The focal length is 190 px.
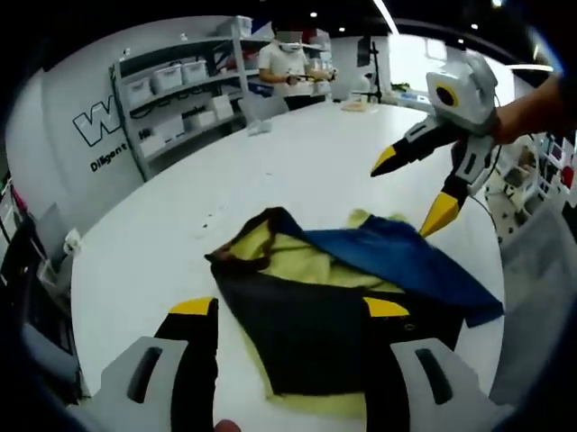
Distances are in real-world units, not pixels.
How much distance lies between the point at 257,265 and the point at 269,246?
5.8cm

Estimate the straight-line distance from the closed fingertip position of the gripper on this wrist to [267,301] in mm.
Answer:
102

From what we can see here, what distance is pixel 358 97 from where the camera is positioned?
62.12 inches

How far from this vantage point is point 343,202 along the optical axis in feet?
1.245

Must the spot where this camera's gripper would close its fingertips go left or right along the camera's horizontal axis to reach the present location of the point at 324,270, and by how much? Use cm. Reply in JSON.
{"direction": "right", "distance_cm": 4.4}

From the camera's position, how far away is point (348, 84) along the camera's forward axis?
94.97 inches

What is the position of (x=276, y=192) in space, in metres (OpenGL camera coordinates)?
(-0.037, 0.055, -0.438)

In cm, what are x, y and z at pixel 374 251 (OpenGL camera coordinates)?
(11.4, -5.0, -24.5)

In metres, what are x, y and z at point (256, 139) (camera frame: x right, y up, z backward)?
(-0.167, 0.357, -0.831)

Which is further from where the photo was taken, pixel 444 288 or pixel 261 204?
pixel 261 204

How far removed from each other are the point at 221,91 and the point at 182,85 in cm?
112.0

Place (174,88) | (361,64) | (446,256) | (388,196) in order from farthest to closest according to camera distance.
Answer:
1. (361,64)
2. (174,88)
3. (388,196)
4. (446,256)

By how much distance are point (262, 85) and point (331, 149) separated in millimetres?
3199

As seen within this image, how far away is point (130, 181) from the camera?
167.3cm

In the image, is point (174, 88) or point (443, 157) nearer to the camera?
point (443, 157)

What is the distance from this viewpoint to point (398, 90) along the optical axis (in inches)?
106.29

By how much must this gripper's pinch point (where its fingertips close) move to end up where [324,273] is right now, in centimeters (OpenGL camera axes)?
(4.3, -2.3, -11.3)

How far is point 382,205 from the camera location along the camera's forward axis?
355 mm

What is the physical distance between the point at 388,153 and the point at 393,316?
20.1 centimetres

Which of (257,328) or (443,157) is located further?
(443,157)

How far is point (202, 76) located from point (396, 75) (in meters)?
4.708

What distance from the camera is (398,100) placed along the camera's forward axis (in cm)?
245.9

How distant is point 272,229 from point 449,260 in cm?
29.2

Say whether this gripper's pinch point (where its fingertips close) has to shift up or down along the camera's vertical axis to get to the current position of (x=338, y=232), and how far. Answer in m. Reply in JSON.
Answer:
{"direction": "up", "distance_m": 0.025}

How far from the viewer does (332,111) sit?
4.013ft

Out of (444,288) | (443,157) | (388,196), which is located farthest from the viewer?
(443,157)

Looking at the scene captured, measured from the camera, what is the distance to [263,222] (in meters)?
0.322
